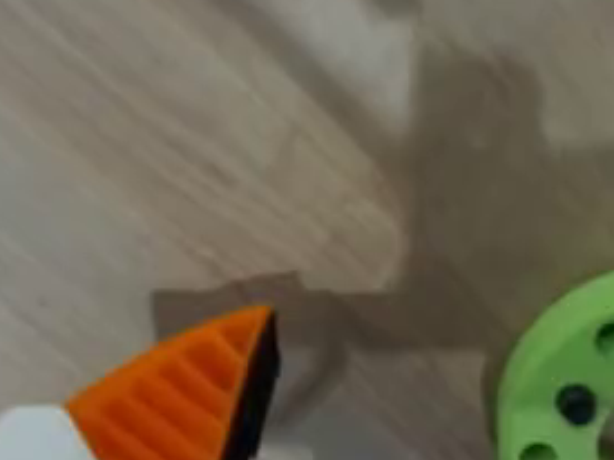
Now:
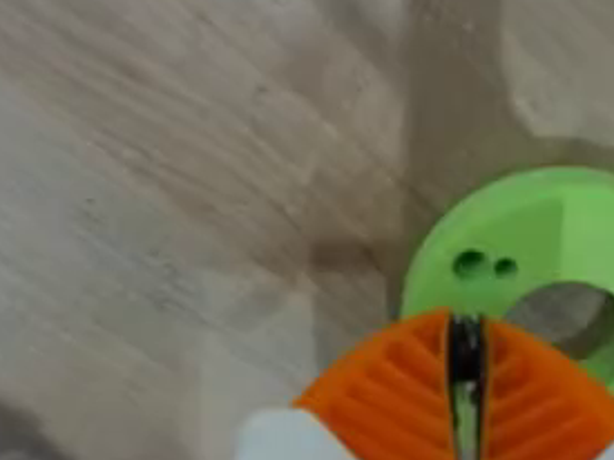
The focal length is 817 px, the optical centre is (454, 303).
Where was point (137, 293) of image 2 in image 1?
hidden
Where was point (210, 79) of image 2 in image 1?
[297, 185]
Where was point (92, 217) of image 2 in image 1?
[158, 310]
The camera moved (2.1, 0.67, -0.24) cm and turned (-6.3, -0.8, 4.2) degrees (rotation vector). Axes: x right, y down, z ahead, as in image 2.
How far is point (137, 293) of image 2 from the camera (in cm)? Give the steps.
Same point in image 1: hidden, so can't triangulate
Depth ≈ 23.0 cm
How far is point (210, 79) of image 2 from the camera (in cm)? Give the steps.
Same point in image 1: (297, 185)
Lens distortion: small
With the camera's turn undone = (297, 185) rotated by (6.3, 0.8, -4.2) degrees = (294, 104)
Disparity in x = 294 - 210 = 84 px
Pixels from centre = 294 - 454 = -160 px
Depth = (focal length × move right - pixels from centre × move ahead) / disparity = (817 × 2.1 - (-160) × (-0.24)) / 84 = (1715.7 - 38.4) / 84 = 1677.3 / 84 = 20.0 cm
